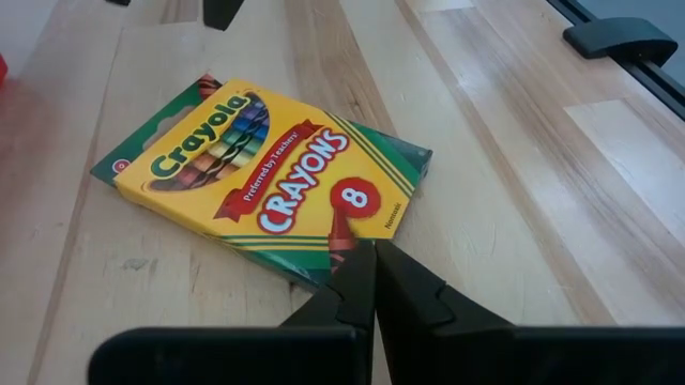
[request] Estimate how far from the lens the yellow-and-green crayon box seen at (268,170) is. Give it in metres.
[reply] 0.129 metres.
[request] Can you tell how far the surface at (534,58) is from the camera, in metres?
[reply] 0.179 metres.
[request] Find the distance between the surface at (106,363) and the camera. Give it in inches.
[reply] 1.4 inches.
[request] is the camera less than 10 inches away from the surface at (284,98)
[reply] Yes.
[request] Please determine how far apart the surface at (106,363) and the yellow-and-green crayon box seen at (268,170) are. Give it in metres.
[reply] 0.097 metres.
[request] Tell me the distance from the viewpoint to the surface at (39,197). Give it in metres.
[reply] 0.125 metres.
